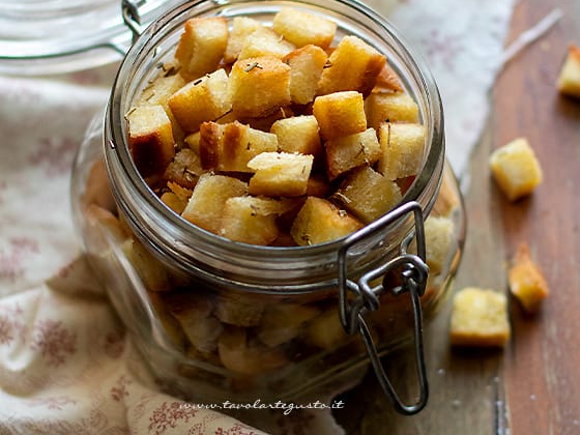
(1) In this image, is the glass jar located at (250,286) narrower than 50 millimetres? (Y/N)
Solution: N
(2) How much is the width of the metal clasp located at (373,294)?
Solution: 23 millimetres
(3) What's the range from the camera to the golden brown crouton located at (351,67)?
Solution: 386 millimetres
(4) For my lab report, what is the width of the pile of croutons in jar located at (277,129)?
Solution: 86 millimetres
